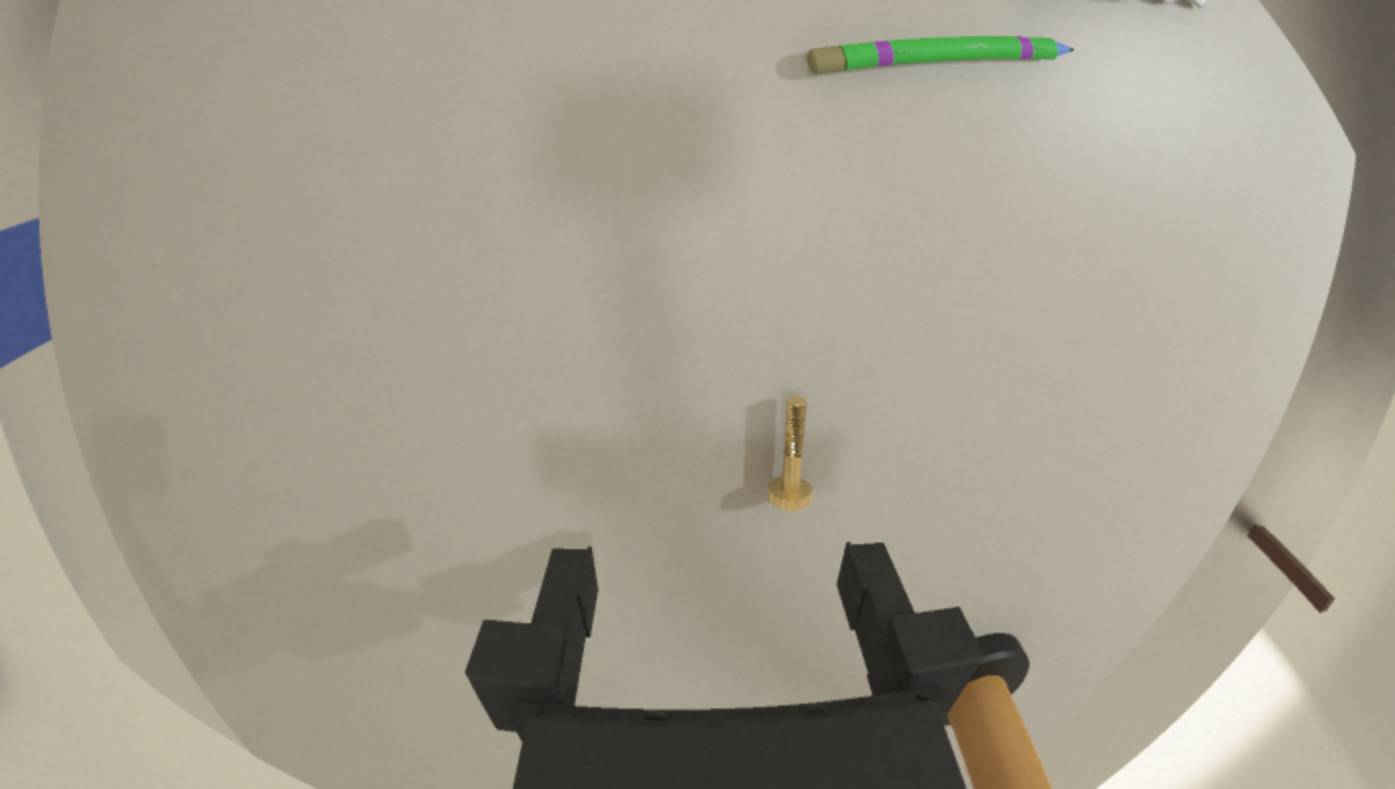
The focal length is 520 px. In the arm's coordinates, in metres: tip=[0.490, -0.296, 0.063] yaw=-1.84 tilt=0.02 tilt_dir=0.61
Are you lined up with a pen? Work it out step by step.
Pen: at (931, 51)
Going straight down, the gripper lands at: (712, 448)
Offset right in the picture ~ 0.076 m
Offset up in the picture ~ 0.163 m
Picture right, in the arm's axes = (cos(yaw), sin(yaw)) = (cos(-1.84), sin(-1.84)) = (-0.266, -0.964)
Picture up, in the arm's axes = (-sin(yaw), cos(yaw)) = (0.964, -0.266)
Move = offset right * picture right + offset up * picture up = 0.076 * (-0.266, -0.964) + 0.163 * (0.964, -0.266) = (0.137, -0.117) m
Goal = tip + move = (0.490, -0.296) + (0.137, -0.117) = (0.627, -0.413) m
Distance to move = sqrt(0.137**2 + (-0.117)**2) = 0.180 m
Lined up (within 0.02 m)? 0.180 >= 0.02, so no
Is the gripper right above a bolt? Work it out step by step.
Bolt: at (790, 485)
Going straight down, the gripper lands at: (712, 448)
Offset right in the picture ~ 0.032 m
Offset up in the picture ~ -0.010 m
Picture right, in the arm's axes = (cos(yaw), sin(yaw)) = (cos(-1.84), sin(-1.84)) = (-0.266, -0.964)
Picture up, in the arm's axes = (-sin(yaw), cos(yaw)) = (0.964, -0.266)
Move = offset right * picture right + offset up * picture up = 0.032 * (-0.266, -0.964) + (-0.010) * (0.964, -0.266) = (-0.018, -0.028) m
Goal = tip + move = (0.490, -0.296) + (-0.018, -0.028) = (0.472, -0.324) m
Distance to move = sqrt((-0.018)**2 + (-0.028)**2) = 0.033 m
Lined up (within 0.02 m)? 0.033 >= 0.02, so no
